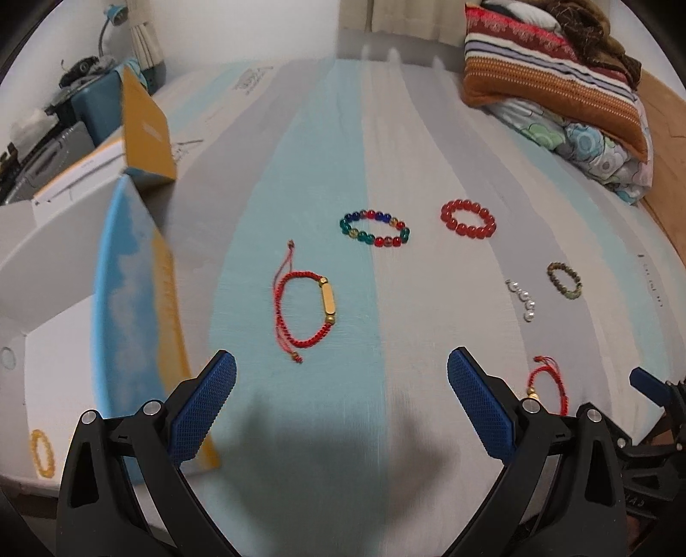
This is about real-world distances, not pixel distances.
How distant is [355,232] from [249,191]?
160 mm

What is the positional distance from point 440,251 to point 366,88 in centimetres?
63.6

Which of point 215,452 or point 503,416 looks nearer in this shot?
point 503,416

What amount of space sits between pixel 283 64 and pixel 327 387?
1092mm

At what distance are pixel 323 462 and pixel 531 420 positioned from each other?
0.157 metres

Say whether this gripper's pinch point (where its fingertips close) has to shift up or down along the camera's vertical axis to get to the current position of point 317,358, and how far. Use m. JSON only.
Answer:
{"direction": "down", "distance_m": 0.027}

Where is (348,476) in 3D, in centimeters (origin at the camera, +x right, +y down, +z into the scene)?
(0.6, 14.3, 15.7)

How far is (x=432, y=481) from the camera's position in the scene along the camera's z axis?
0.501 ft

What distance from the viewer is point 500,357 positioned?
0.208 meters

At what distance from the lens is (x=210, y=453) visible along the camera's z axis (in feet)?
0.503

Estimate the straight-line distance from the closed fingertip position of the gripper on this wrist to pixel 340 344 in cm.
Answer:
8.5

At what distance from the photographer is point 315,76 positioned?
0.682 meters

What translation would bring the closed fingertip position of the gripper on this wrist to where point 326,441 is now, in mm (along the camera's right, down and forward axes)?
(-10, 84, 41)

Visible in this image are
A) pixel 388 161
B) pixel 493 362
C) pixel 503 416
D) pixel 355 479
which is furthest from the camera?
pixel 388 161

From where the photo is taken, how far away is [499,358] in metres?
0.207

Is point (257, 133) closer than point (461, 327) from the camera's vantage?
No

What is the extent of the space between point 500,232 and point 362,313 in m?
0.227

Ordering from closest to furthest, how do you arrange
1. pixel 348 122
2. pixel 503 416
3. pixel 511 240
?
pixel 503 416 < pixel 511 240 < pixel 348 122

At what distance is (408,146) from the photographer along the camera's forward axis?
0.423m

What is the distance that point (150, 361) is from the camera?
133 millimetres

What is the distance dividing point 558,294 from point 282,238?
0.341 metres

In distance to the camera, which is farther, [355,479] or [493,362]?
[493,362]

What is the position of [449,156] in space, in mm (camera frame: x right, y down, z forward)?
(200, -230, 416)

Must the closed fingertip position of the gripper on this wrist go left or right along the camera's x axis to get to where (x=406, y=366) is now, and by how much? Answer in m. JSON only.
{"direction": "right", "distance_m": 0.054}

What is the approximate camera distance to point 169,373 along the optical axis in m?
0.153

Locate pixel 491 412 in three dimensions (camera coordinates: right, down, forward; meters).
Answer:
(0.049, 0.042, 0.068)

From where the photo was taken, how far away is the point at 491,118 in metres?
0.616
